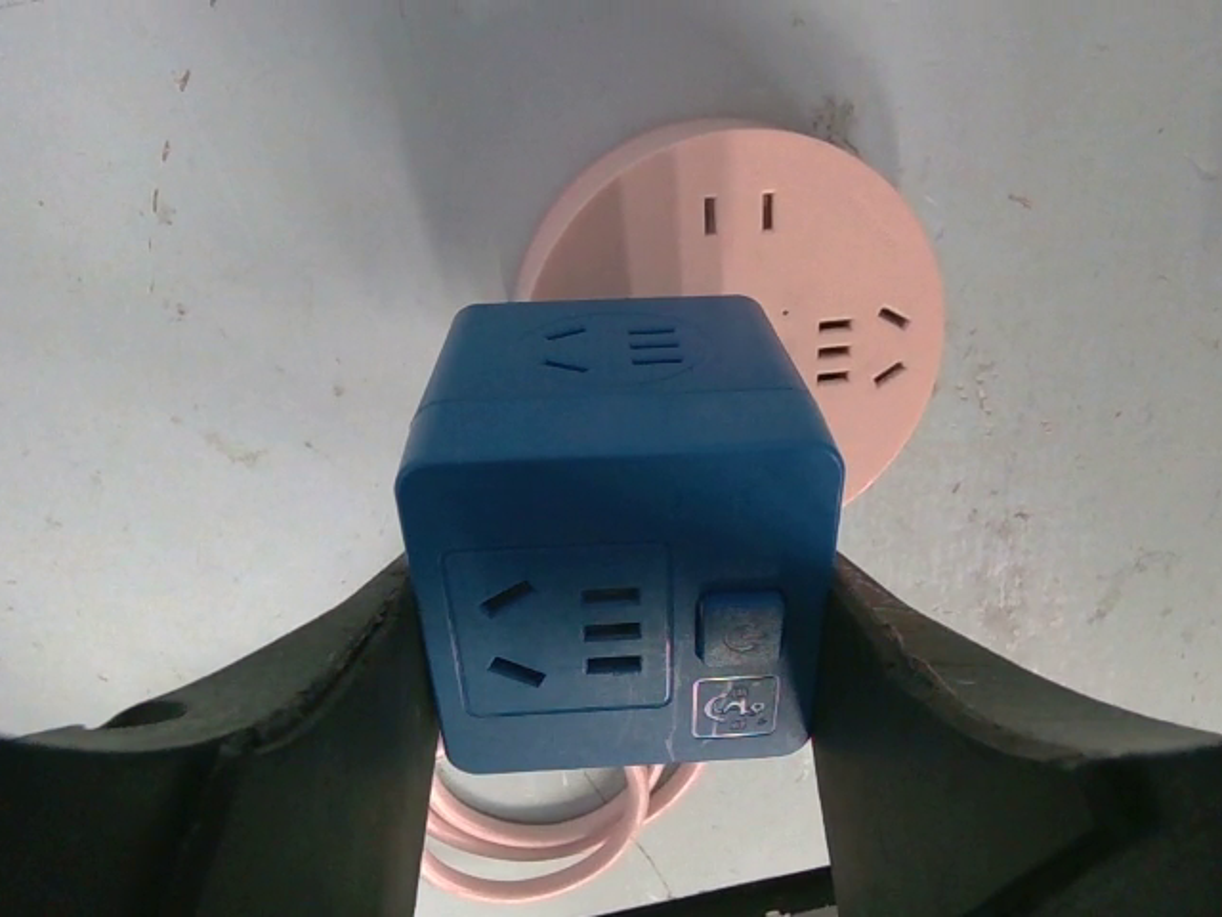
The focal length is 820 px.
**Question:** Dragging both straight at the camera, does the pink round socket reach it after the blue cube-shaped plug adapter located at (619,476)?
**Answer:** Yes

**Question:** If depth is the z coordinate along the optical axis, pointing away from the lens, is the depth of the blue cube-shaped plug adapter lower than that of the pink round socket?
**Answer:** Yes

